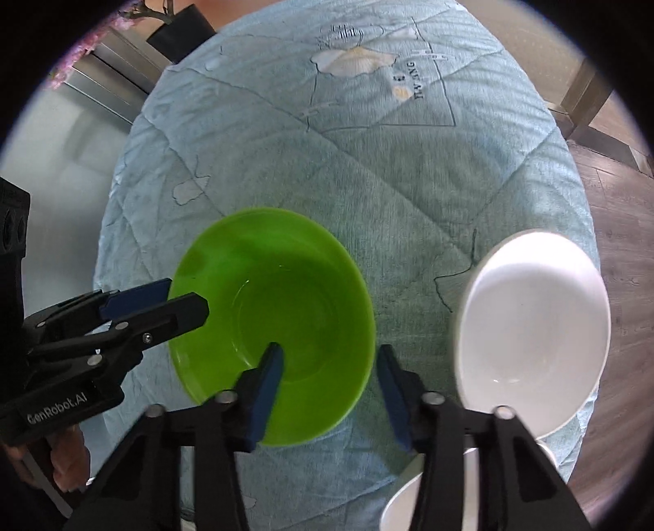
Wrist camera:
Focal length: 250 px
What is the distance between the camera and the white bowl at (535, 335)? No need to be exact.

Roughly 11 cm.

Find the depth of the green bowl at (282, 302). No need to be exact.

Roughly 15 cm.

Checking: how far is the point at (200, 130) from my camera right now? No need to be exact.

Roughly 21 cm.

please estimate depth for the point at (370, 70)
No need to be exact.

Roughly 16 cm.

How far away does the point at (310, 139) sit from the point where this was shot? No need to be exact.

Roughly 17 cm.

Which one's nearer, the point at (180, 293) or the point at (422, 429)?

The point at (422, 429).

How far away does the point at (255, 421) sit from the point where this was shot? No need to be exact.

Roughly 7 cm.

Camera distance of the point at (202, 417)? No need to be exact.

Roughly 6 cm.

